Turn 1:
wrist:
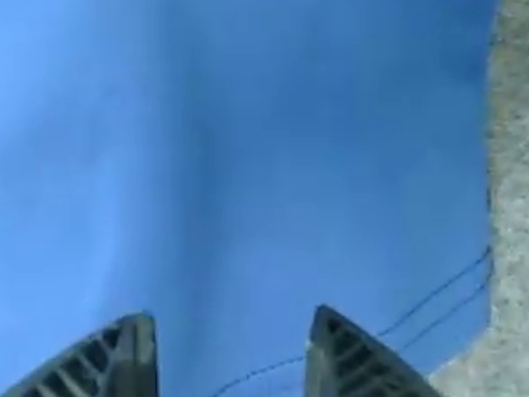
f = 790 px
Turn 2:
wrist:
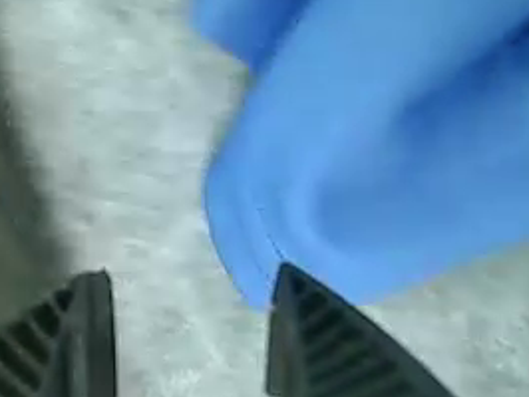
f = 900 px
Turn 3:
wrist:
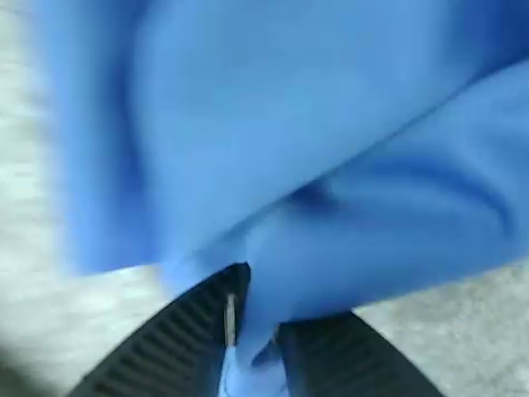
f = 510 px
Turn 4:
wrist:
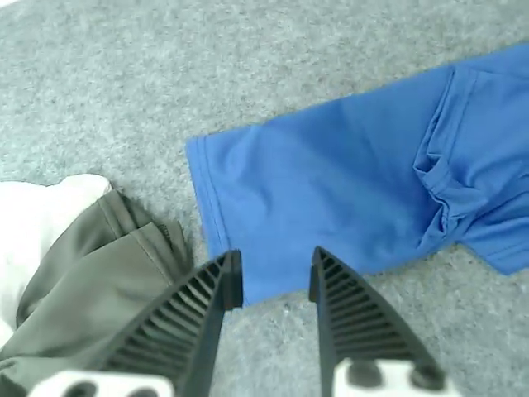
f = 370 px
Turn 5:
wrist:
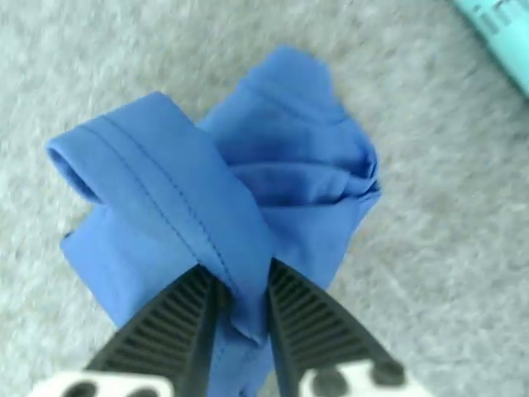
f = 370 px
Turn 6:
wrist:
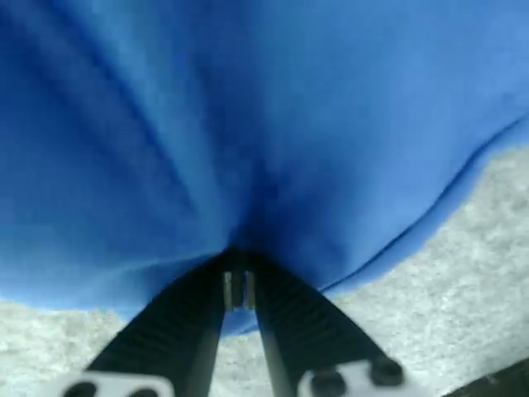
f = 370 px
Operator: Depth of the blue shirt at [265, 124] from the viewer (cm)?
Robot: 10.5 centimetres.
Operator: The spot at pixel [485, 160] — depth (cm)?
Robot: 11.3 centimetres.
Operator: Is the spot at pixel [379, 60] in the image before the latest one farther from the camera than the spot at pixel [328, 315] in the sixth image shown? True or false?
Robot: True.
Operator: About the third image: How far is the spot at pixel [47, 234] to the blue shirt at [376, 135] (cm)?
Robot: 10.0 centimetres.
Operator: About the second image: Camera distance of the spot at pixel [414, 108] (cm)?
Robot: 20.3 centimetres.
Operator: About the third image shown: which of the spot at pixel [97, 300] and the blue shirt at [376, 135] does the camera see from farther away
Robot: The spot at pixel [97, 300].
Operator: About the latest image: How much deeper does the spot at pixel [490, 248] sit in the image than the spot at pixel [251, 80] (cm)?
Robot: 5.1 centimetres.
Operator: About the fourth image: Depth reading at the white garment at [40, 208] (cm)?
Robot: 29.7 centimetres.
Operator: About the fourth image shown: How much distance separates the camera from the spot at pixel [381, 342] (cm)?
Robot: 8.6 centimetres.
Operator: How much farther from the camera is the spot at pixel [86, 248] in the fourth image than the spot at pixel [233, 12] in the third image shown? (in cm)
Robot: 17.7 centimetres.
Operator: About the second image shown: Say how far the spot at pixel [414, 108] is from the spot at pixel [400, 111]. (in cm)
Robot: 0.4 centimetres.
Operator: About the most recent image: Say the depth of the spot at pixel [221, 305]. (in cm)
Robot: 11.6 centimetres.
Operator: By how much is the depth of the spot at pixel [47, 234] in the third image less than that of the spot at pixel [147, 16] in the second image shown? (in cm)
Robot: 6.8 centimetres.
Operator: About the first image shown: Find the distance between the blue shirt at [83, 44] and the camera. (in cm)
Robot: 14.1 centimetres.
